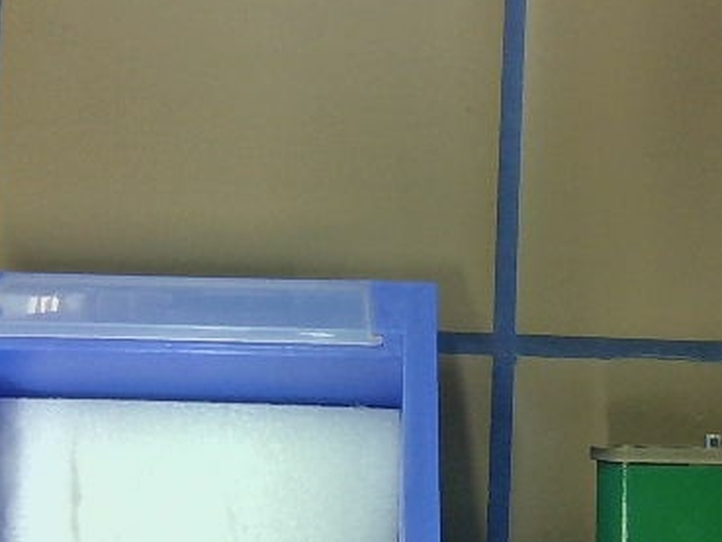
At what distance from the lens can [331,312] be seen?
14.06 inches

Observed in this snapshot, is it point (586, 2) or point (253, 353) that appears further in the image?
point (586, 2)

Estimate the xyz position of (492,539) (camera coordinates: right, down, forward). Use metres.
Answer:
(0.059, 0.121, 0.397)

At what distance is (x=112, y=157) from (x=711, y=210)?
0.898ft

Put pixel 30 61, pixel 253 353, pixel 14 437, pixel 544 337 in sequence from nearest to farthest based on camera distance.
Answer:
pixel 253 353 → pixel 14 437 → pixel 544 337 → pixel 30 61

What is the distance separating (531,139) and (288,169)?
0.112 metres

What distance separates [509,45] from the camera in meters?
0.423

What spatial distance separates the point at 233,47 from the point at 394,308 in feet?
0.502

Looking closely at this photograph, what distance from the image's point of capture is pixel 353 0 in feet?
1.408

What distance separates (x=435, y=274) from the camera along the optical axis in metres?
0.413

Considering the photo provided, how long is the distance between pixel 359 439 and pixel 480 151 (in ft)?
0.469

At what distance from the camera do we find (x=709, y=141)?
1.356 ft

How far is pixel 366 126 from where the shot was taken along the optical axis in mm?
422

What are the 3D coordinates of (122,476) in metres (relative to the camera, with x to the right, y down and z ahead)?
(-0.099, 0.085, 0.378)

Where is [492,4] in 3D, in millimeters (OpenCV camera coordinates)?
(61, -122, 426)

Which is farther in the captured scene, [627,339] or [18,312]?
[627,339]

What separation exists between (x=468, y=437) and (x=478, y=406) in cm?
1.5

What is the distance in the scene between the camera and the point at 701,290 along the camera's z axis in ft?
1.331

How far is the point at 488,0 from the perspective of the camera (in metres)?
0.426

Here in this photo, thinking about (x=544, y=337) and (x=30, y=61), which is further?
(x=30, y=61)

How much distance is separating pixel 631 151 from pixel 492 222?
0.072 meters

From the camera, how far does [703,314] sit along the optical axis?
40.4 centimetres

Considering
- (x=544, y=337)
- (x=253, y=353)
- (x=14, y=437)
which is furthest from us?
(x=544, y=337)
